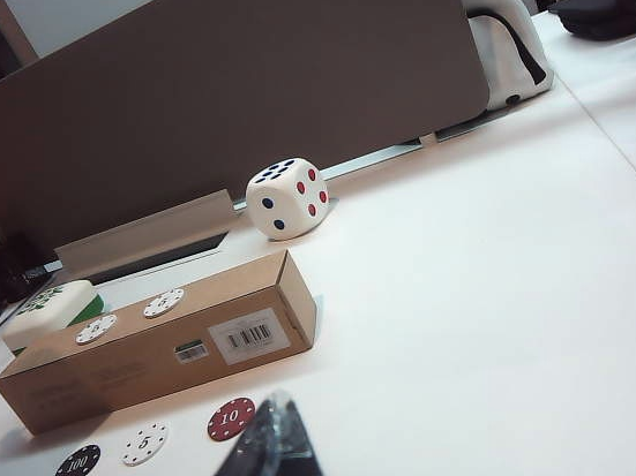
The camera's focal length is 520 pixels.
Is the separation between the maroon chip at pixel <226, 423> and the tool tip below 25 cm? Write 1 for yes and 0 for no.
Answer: 0
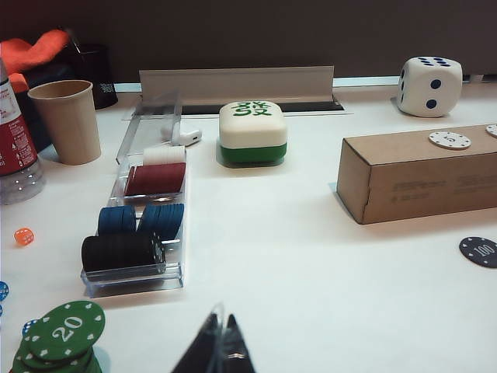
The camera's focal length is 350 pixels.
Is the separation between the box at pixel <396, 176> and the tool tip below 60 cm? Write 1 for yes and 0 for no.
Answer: 1
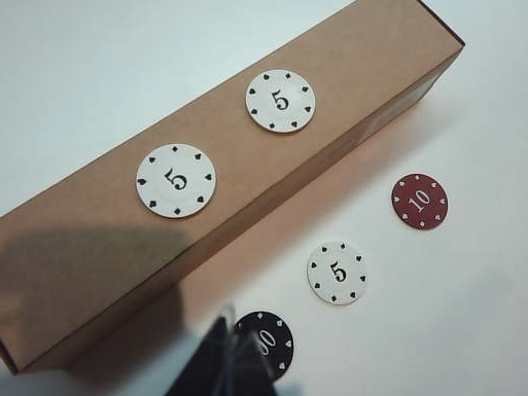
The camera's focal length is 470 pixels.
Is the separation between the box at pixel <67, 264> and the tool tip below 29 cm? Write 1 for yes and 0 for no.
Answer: 1
